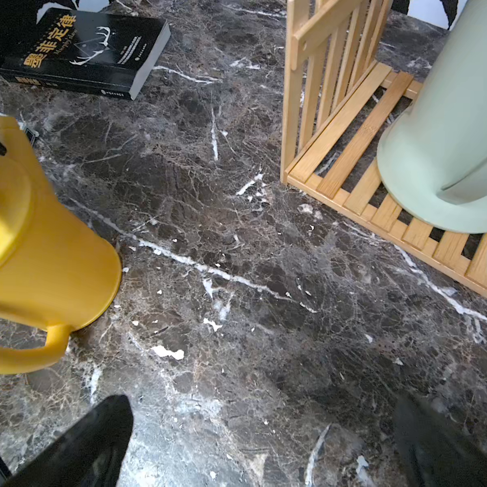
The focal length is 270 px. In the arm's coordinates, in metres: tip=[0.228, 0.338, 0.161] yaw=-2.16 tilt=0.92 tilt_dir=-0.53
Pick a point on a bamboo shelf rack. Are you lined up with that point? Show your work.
Bamboo shelf rack: at (337, 169)
Going straight down, the gripper lands at: (272, 399)
Error right in the image ~ 0.072 m
Error up in the image ~ 0.205 m
Image right, in the arm's axes = (cos(yaw), sin(yaw)) = (cos(-2.16), sin(-2.16)) = (-0.556, -0.831)
Image up, in the arm's axes = (-sin(yaw), cos(yaw)) = (0.831, -0.556)
Move = error right * image right + error up * image up = 0.072 * (-0.556, -0.831) + 0.205 * (0.831, -0.556) = (0.130, -0.174) m
Target = tip + move = (0.228, 0.338) + (0.130, -0.174) = (0.358, 0.164) m
Distance to move = sqrt(0.130**2 + (-0.174)**2) = 0.217 m
Lined up (within 0.02 m)? 0.217 >= 0.02, so no
